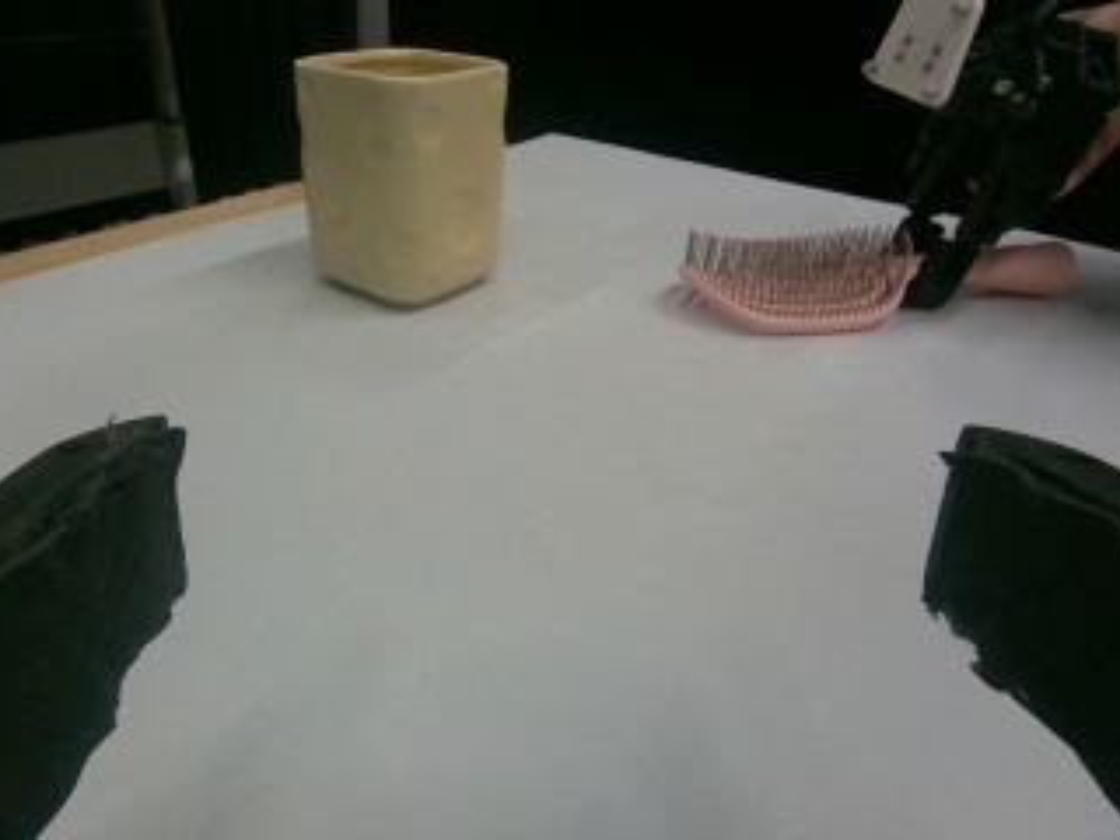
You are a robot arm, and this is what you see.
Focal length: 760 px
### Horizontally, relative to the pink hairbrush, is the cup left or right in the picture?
Left.

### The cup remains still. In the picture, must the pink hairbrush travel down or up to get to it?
Up.

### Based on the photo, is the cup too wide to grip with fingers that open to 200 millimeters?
No.

